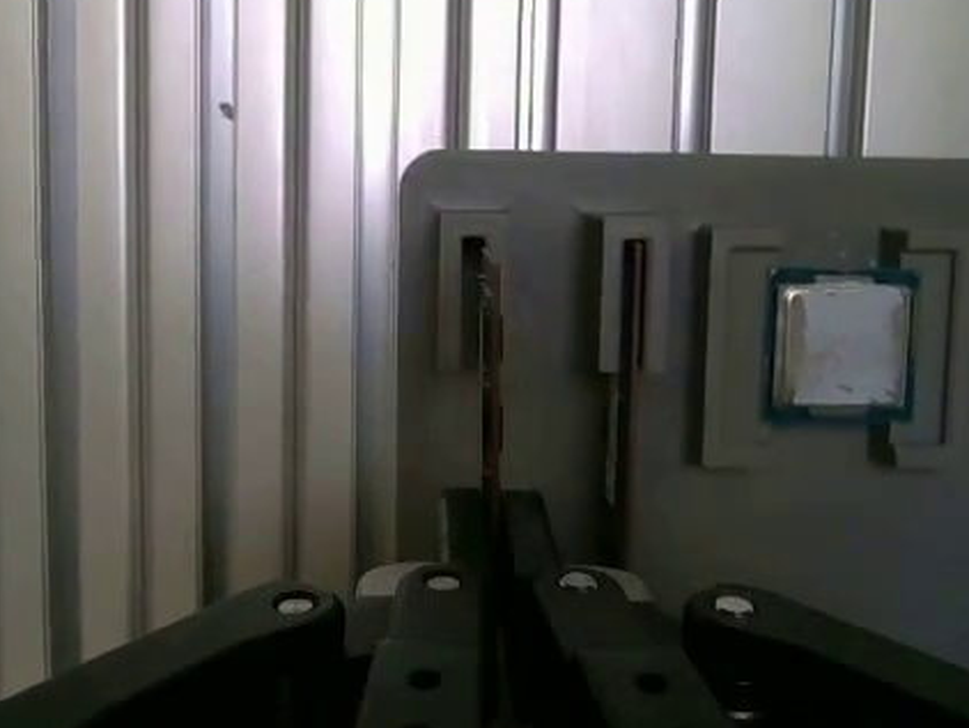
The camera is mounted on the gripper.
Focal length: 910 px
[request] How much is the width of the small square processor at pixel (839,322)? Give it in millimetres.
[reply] 34mm.
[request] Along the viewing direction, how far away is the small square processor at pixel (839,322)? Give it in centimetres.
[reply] 21.2cm.
